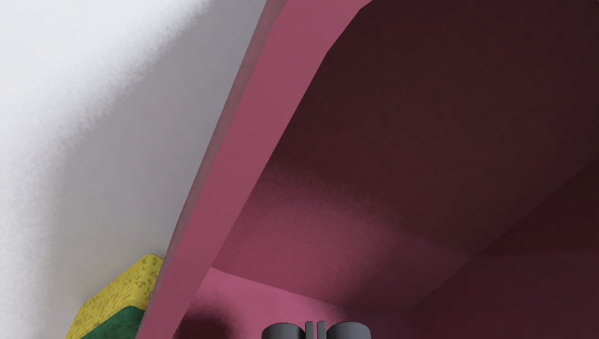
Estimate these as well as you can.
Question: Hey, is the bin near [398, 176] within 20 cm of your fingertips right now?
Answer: Yes.

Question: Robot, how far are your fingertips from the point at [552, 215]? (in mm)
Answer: I'd put it at 95 mm.

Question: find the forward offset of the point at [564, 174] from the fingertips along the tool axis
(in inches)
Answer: Looks like 1.9 in.

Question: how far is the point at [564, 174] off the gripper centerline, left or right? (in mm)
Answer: My estimate is 88 mm right.

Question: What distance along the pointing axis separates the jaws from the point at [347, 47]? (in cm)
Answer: The point at [347, 47]: 4.9 cm.

